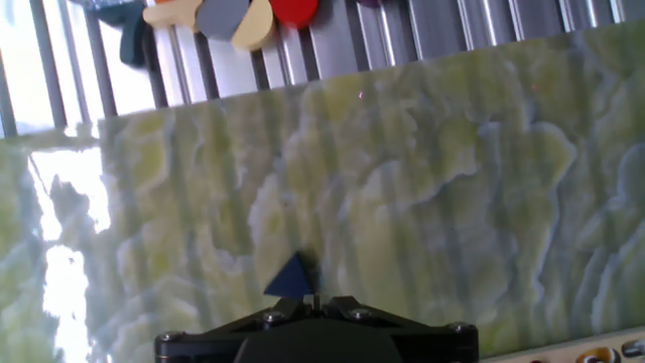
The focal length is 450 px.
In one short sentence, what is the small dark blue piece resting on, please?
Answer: The small dark blue piece is resting on the green-and-cream marbled surface.
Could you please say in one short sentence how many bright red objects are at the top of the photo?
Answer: There is one bright red object at the top of the photo.
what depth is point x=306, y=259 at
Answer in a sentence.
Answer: Point x=306, y=259 lies at roughly 35.4 centimeters from the camera.
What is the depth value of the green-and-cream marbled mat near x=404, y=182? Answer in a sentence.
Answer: From the lens, the green-and-cream marbled mat near x=404, y=182 is about 35.4 centimeters away.
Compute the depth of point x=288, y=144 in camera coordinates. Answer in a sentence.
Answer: Point x=288, y=144 lies at roughly 35.4 centimeters from the camera.
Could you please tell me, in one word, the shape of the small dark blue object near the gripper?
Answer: Triangle
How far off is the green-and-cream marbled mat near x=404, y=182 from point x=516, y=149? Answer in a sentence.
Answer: The Euclidean distance from point x=516, y=149 to the green-and-cream marbled mat near x=404, y=182 measures 9.0 centimeters.
